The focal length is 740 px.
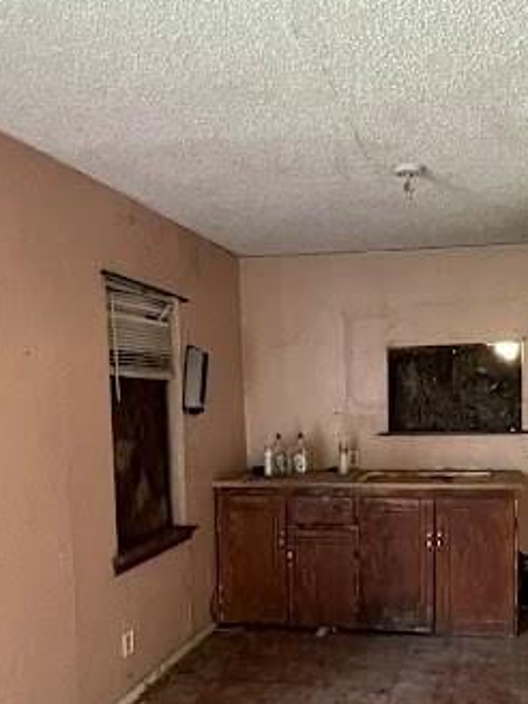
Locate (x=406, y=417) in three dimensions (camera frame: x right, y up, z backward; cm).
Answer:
(94, -44, -476)

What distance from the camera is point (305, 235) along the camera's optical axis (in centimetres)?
442

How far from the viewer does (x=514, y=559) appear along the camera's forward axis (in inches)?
154

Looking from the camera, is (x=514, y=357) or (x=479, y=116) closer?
(x=479, y=116)

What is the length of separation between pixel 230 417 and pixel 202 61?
9.59ft

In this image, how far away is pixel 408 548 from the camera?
4.11 meters

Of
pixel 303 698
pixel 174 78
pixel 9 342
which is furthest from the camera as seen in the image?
pixel 303 698

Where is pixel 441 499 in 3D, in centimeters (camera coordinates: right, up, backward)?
(101, -84, -407)

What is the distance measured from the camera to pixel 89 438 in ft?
10.6

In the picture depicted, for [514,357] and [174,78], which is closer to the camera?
[174,78]

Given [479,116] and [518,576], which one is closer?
[479,116]

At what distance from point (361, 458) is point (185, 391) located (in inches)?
52.4

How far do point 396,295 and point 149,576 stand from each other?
2344 mm

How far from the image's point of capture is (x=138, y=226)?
3.78m

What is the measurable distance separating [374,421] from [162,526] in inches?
63.2

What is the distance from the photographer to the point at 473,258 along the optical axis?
15.3ft

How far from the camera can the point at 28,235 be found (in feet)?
9.71

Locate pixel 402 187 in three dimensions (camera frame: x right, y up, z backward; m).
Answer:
(0.63, 0.72, -3.42)

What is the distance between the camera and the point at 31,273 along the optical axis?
2.95 m

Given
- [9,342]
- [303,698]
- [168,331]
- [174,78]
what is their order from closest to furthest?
1. [174,78]
2. [9,342]
3. [303,698]
4. [168,331]

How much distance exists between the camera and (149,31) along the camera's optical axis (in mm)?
2027

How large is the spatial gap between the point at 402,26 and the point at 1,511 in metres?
1.99

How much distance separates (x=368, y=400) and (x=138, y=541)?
1.85 m
